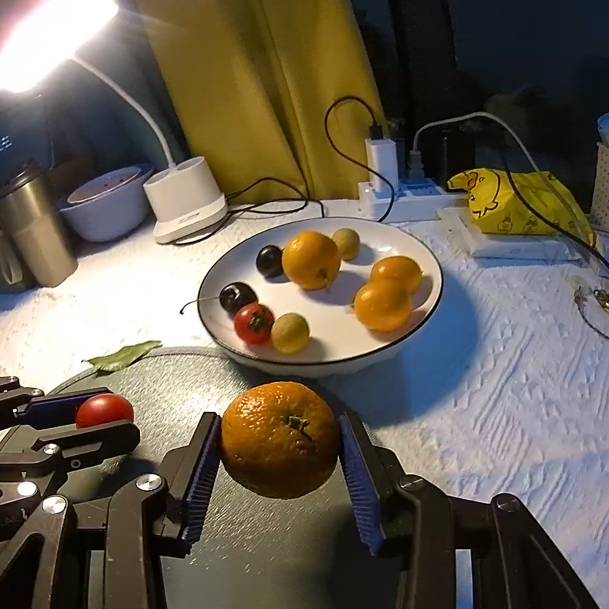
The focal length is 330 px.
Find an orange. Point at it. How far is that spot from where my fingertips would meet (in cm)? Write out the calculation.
Where the fingertips would meet: at (282, 425), depth ≈ 12.9 cm
Orange: at (279, 431), depth ≈ 10.2 cm
Forward = object depth - fingertip depth = 10.2 - 12.9 = -2.7 cm
Right of the fingertips ≈ -0.1 cm
Down from the fingertips ≈ -0.6 cm
Straight-line distance = sqrt(forward^2 + right^2 + down^2) = sqrt((-2.7)^2 + (-0.1)^2 + (-0.6)^2) = 2.8 cm
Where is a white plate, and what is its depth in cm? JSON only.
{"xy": [342, 346], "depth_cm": 20.9}
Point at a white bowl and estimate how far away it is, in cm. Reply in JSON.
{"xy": [111, 205], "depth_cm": 37.7}
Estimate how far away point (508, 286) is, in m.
0.224
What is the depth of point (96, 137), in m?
0.430
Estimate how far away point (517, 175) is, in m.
0.234
